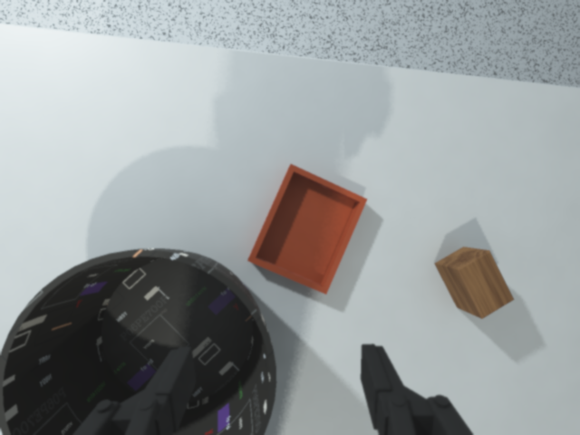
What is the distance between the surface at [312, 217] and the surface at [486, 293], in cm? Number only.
16.6
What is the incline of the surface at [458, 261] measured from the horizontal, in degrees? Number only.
90
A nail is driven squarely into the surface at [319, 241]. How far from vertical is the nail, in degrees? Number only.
0
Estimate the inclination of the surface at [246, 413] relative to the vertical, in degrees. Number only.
6
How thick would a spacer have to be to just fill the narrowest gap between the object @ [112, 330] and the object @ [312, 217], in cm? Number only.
1.6
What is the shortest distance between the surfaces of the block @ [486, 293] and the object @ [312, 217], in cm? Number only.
9.1
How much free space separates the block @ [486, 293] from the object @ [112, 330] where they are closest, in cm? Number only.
17.3
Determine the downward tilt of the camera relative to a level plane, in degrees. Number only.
84
